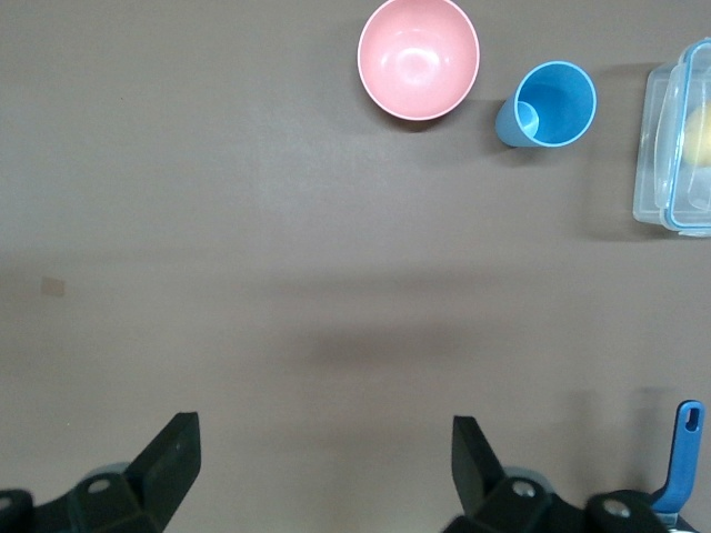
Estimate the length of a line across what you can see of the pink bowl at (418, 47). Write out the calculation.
Actual size ≈ 13.5 cm
Edges: (358, 59), (478, 59)
Size in pixels = 478 - 358 = 120 px
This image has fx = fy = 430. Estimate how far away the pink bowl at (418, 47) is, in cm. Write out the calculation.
Depth = focal length * actual size / size in pixels = 430 * 13.5 / 120 = 48.4 cm
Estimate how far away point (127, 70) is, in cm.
52.6
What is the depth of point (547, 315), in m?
0.572
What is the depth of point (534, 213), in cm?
55.3
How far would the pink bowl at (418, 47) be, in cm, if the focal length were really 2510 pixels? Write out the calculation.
Depth = focal length * actual size / size in pixels = 2510 * 13.5 / 120 = 282.4 cm
